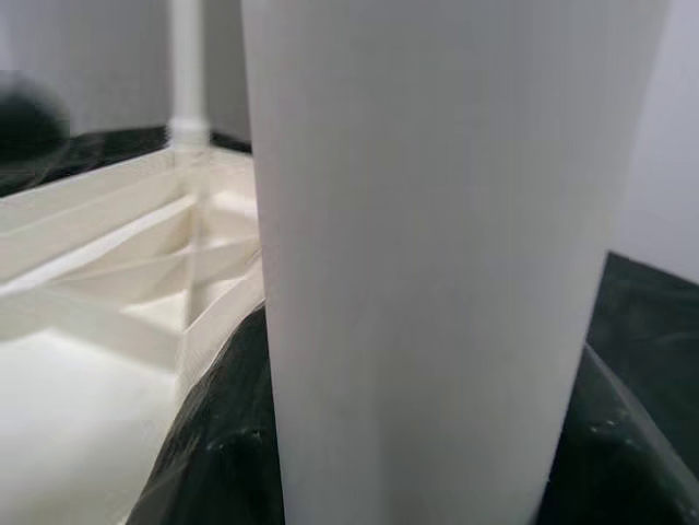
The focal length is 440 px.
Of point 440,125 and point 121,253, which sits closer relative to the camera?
point 440,125

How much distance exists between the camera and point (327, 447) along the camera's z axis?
5.7 cm

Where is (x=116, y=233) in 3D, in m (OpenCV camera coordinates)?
(-0.196, -0.020, 0.366)

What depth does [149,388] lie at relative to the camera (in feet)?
0.753

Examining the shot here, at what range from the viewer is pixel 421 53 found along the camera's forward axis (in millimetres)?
45

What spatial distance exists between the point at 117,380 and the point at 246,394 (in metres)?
0.209

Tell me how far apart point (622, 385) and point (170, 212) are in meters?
0.414

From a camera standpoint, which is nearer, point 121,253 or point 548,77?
point 548,77

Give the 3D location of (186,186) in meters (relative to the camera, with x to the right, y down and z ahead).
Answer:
(-0.173, -0.074, 0.459)

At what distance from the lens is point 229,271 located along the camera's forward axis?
0.346 metres

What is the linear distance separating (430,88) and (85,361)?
0.855ft

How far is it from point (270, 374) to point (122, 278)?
0.933 feet

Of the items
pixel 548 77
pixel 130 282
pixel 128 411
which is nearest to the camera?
pixel 548 77

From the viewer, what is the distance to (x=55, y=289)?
0.281m

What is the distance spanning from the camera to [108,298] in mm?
285

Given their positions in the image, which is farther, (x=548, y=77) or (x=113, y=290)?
(x=113, y=290)

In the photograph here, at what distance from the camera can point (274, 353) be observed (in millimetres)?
60

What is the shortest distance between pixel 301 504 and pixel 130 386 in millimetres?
203

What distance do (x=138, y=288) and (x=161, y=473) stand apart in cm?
27.3

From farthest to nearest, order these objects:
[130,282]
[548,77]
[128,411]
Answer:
[130,282] → [128,411] → [548,77]

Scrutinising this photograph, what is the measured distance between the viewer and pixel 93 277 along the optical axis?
30.2 cm

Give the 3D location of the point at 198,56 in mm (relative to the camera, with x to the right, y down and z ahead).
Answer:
(-159, -209, 455)

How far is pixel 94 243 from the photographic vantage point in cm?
34.6
